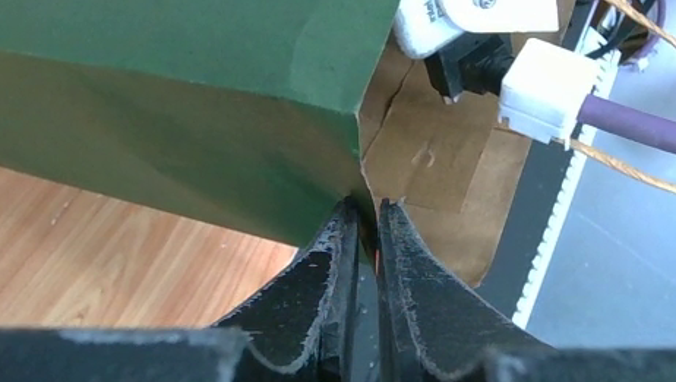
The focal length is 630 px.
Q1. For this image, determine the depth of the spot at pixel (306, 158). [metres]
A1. ~0.133 metres

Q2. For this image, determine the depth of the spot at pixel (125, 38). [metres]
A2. ~0.137 metres

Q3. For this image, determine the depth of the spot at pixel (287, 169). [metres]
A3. ~0.143 metres

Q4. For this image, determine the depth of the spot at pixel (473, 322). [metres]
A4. ~0.080 metres

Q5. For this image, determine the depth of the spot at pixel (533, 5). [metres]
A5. ~0.147 metres

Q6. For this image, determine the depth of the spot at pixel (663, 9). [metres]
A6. ~0.545 metres

